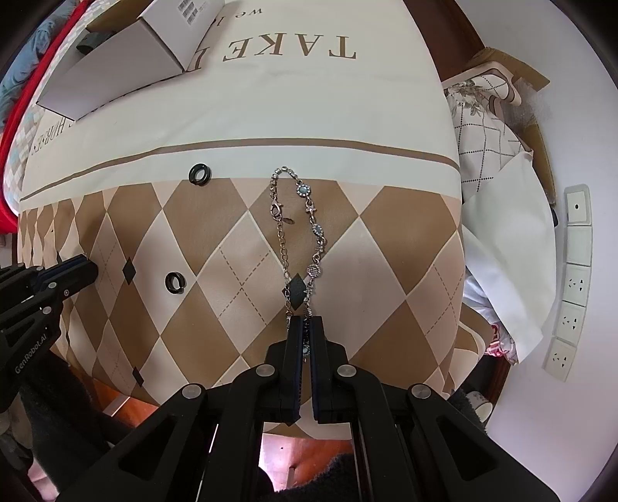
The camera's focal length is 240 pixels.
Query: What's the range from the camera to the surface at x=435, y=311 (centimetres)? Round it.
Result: Estimated at 12 centimetres.
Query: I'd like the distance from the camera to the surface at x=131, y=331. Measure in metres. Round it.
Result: Approximately 0.14 metres.
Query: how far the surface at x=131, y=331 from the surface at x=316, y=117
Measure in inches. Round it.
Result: Somewhere around 8 inches.
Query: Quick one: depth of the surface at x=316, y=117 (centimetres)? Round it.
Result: I'd estimate 12 centimetres.
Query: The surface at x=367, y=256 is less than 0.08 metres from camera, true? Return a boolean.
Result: false
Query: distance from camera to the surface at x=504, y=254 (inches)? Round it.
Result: Around 14 inches.
